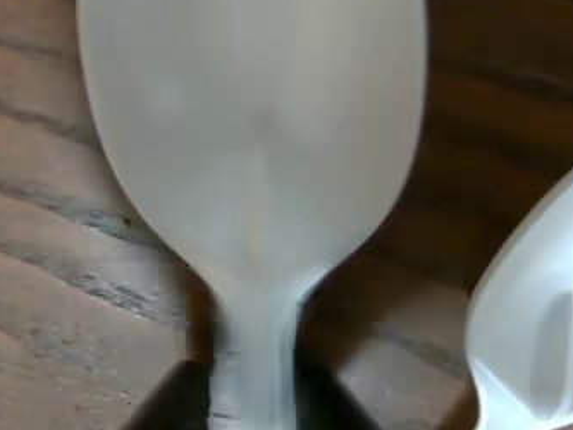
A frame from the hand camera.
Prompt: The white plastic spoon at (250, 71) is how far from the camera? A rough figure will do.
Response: about 6 cm

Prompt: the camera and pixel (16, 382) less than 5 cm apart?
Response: no

